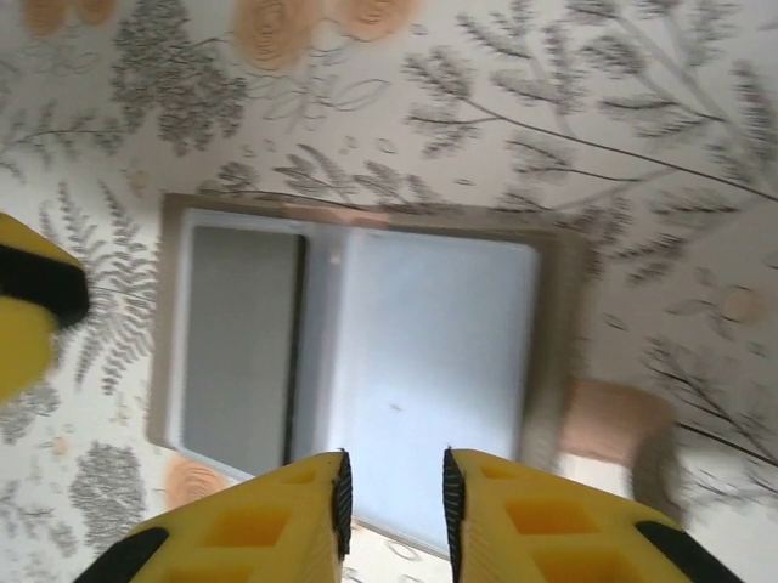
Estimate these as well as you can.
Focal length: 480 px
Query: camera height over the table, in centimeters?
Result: 14.0 cm
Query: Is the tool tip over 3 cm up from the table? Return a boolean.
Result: True
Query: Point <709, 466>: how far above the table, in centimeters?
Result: 0.0 cm
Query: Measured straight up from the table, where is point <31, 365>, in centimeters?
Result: 8.7 cm
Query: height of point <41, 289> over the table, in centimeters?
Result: 7.2 cm
